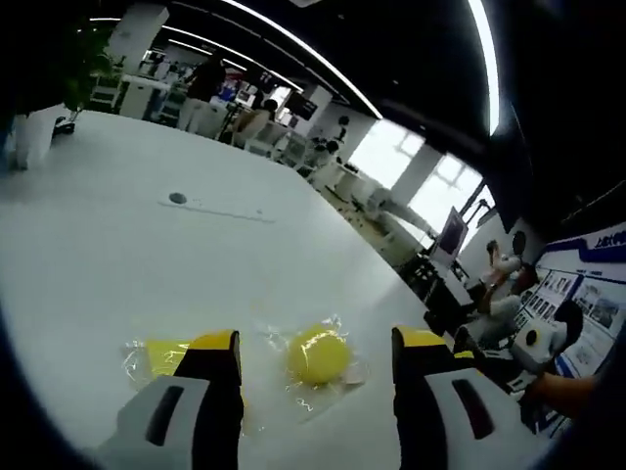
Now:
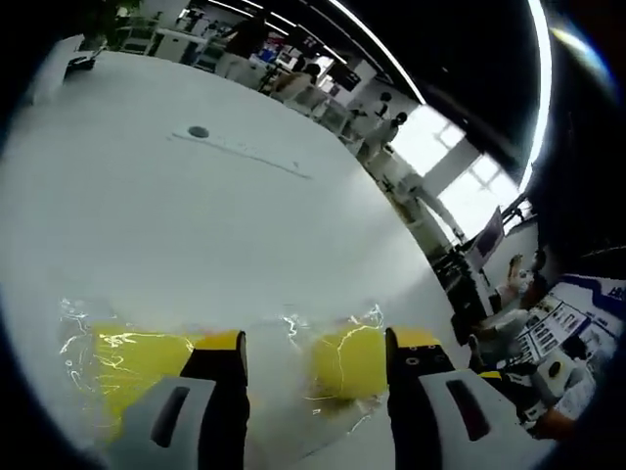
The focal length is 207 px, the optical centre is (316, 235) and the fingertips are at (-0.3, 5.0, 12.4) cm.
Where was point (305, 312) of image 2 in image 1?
[281, 324]
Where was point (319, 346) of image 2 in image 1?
[294, 347]
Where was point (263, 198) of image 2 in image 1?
[237, 246]
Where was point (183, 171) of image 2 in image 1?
[173, 235]
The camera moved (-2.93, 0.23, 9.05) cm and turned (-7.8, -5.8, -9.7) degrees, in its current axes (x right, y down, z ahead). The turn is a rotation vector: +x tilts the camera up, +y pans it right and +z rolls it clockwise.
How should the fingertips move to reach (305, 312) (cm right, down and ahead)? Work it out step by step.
Match in image 1: (281, 324)
Lens distortion: too large to triangulate
Depth ≈ 20.5 cm
Right of the camera ≈ -1.2 cm
Down from the camera ≈ 8.1 cm
From the fingertips = (right, down, depth) − fingertips = (-1.2, 8.1, 20.5) − (-0.3, 5.0, 12.4) = (-0.9, 3.1, 8.1) cm
Between the fingers? no
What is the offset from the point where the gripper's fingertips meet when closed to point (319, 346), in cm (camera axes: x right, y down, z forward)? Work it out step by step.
Match in image 1: (294, 347)
Lens distortion: too large to triangulate
Depth ≈ 18.7 cm
Right of the camera ≈ 0.3 cm
Down from the camera ≈ 11.1 cm
From the fingertips = (right, down, depth) − fingertips = (0.3, 11.1, 18.7) − (-0.3, 5.0, 12.4) = (0.6, 6.1, 6.3) cm
Between the fingers? no
